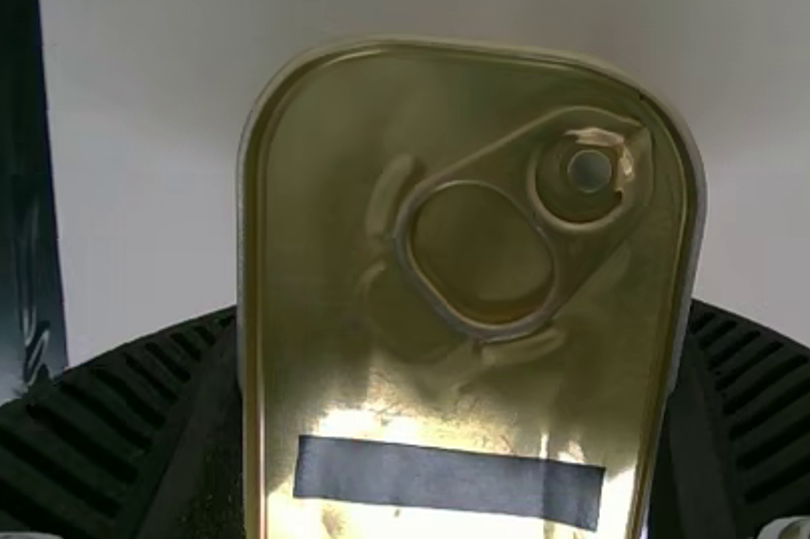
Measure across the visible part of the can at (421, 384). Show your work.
True size: about 5.2 cm
Edges: (242, 363), (660, 412)
Size in the image = sqrt((660 - 242)^2 + (412 - 363)^2) = 421 px
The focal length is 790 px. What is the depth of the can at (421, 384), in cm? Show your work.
Depth = focal length * true size / size in the image = 790 * 5.2 / 421 = 9.8 cm
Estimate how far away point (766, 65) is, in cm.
17.1
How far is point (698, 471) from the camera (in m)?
0.08
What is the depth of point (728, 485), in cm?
8.0
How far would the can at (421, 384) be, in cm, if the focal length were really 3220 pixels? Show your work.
Depth = focal length * true size / size in the image = 3220 * 5.2 / 421 = 39.8 cm
